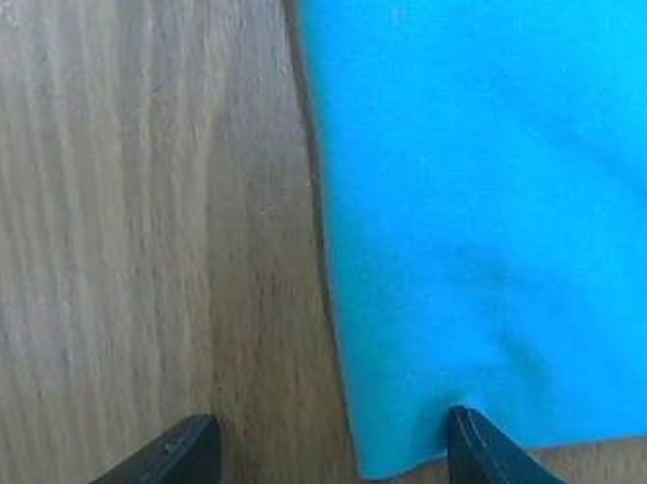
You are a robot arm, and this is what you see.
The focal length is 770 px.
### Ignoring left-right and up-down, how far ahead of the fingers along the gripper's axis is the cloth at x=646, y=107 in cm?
4.5 centimeters.

